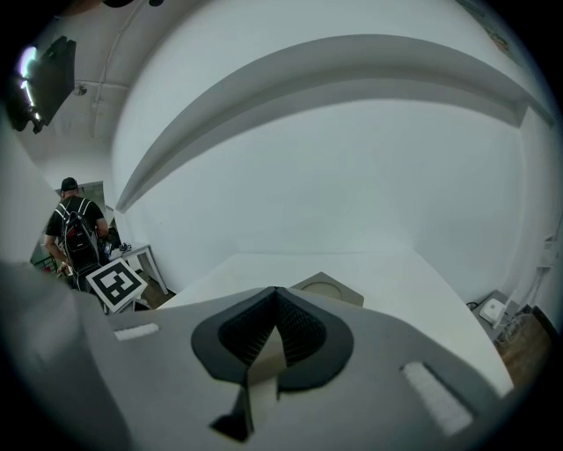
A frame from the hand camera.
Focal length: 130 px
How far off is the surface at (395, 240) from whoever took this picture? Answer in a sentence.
The depth is 15.3 inches.

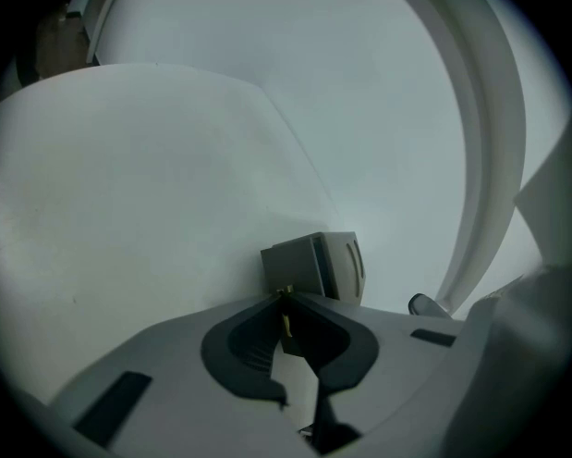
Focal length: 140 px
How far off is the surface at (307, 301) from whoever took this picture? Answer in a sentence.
The depth is 3.5 inches.

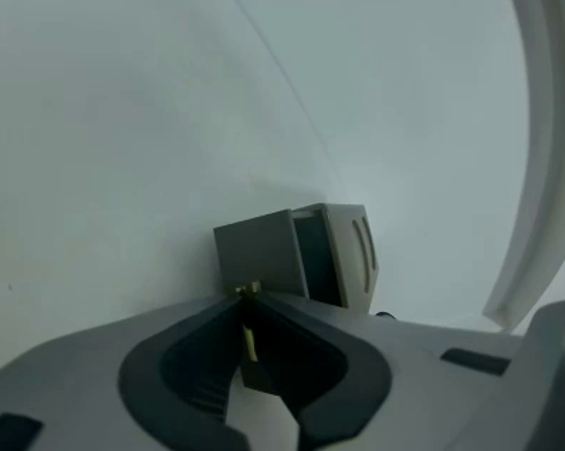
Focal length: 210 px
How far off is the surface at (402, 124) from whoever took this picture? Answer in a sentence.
The depth is 17.7 inches.

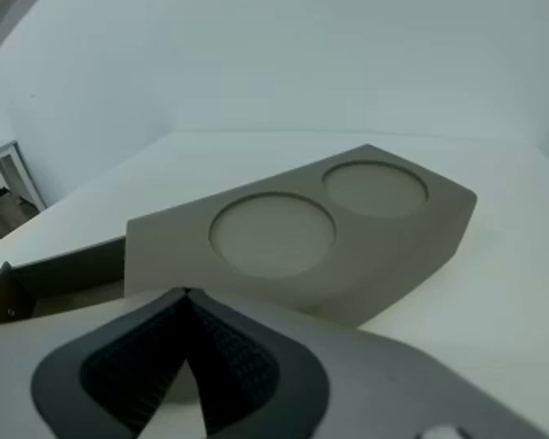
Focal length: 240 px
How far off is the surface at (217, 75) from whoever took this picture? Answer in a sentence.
The depth is 17.7 inches.

